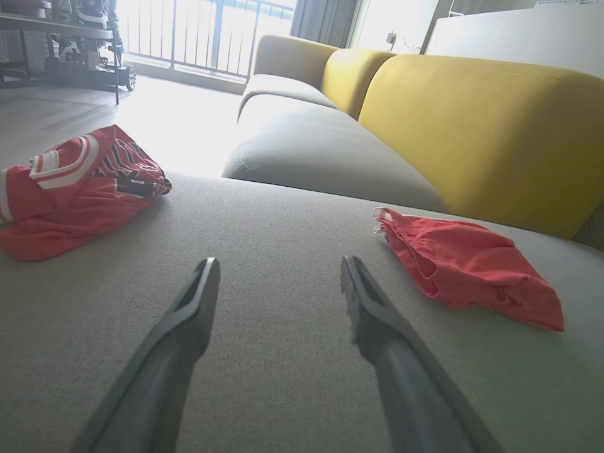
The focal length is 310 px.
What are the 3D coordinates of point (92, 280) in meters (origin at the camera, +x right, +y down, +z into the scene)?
(-0.182, 0.047, 0.255)

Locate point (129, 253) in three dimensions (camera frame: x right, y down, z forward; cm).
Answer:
(-16.8, 2.7, 28.9)

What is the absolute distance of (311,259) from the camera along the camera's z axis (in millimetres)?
344

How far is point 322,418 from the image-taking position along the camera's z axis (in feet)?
0.704

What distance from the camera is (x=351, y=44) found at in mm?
2752

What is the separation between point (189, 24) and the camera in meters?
2.776

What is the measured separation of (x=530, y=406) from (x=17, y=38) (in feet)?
9.616

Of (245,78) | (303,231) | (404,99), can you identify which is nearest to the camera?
(303,231)

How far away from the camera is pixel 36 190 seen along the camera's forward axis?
26.2cm

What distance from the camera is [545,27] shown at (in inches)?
37.64

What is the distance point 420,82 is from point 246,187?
874 millimetres

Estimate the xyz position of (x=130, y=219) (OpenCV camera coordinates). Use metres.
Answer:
(-0.195, -0.008, 0.335)

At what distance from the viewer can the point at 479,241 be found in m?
0.371

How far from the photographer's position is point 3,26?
134.1cm

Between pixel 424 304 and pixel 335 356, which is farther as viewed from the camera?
pixel 424 304

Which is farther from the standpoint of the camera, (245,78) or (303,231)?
(245,78)

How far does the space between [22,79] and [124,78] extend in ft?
2.169

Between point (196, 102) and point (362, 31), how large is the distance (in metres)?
1.477

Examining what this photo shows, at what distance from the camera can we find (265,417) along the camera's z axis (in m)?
0.206

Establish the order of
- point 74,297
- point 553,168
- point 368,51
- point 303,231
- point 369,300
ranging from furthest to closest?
point 368,51, point 553,168, point 303,231, point 74,297, point 369,300

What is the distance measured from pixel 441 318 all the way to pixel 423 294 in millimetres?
30

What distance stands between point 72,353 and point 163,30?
135.11 inches

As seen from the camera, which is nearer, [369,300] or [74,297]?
[369,300]
